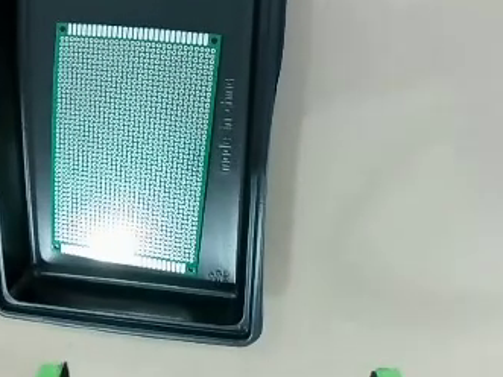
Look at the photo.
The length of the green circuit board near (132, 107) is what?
Roughly 4.7 inches at its longest.
